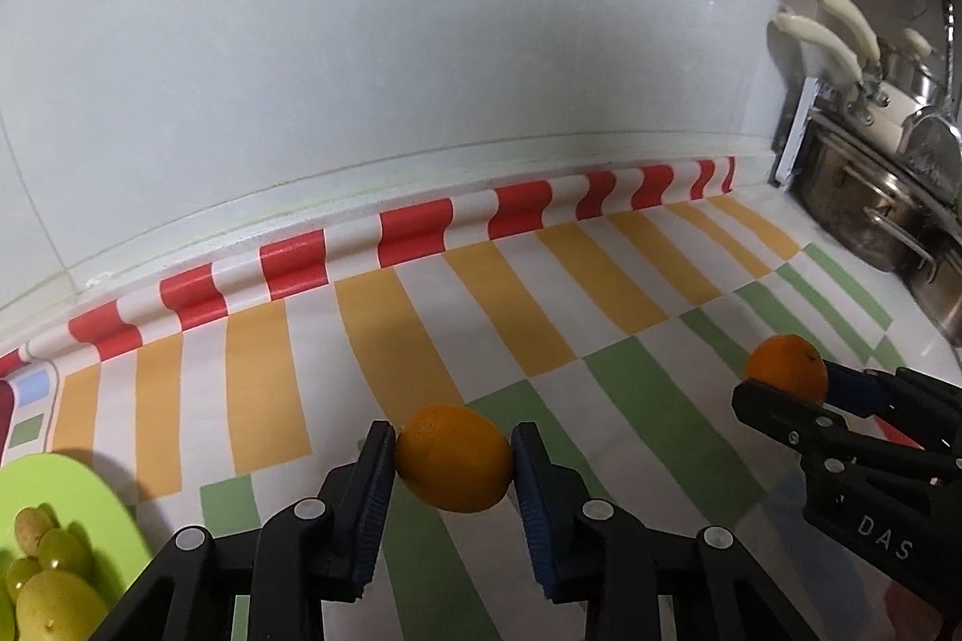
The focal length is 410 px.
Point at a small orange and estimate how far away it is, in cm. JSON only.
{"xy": [451, 455], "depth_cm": 10.4}
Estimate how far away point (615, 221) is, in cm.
29.2
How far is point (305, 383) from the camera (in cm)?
18.9
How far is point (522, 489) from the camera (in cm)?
9.8
